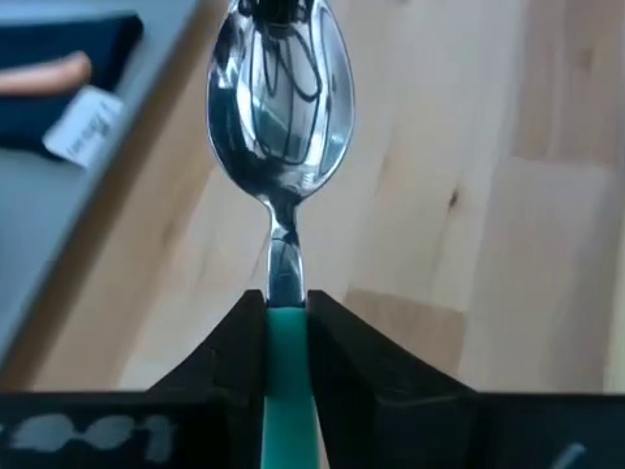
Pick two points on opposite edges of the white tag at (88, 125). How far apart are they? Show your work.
True span ≈ 5.0 cm
Edges: (63, 157), (113, 95)
Apparent span = √((113 - 63)² + (157 - 95)²) = 80 px
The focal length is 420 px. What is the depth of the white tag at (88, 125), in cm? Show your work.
Depth = focal length × true span / apparent span = 420 × 5.0 / 80 = 26.2 cm
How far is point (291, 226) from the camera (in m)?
0.105
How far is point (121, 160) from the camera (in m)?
0.256
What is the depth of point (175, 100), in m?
0.266
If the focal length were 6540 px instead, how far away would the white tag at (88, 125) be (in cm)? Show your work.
Depth = focal length × true span / apparent span = 6540 × 5.0 / 80 = 408.8 cm
